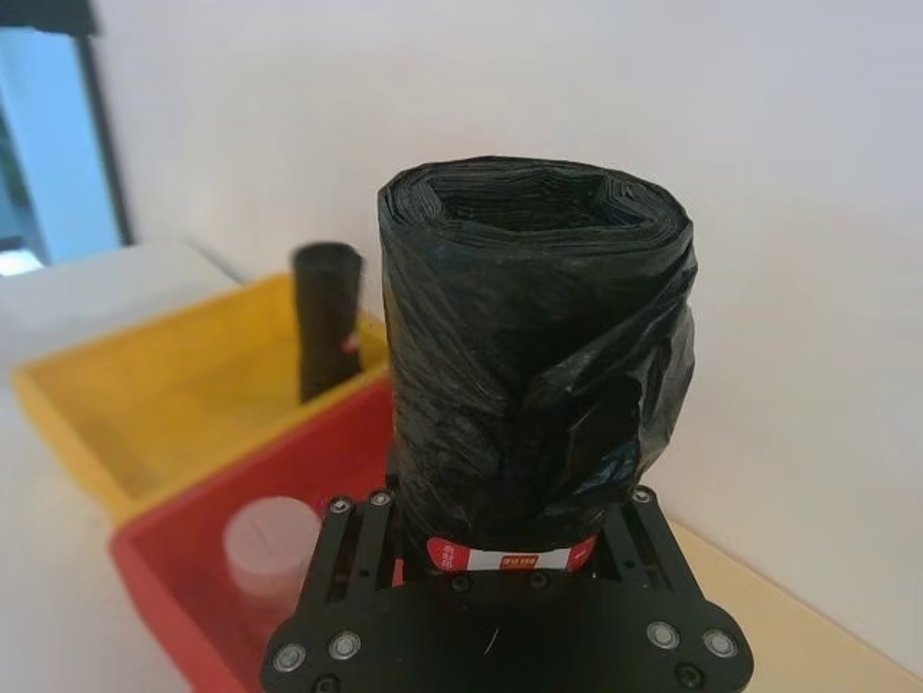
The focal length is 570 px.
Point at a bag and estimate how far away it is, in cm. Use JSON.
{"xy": [540, 277], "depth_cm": 7.7}
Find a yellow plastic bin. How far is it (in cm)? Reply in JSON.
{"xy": [146, 407], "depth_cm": 46.6}
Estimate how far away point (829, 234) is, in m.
0.250
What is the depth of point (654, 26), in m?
0.267
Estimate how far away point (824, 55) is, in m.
0.228
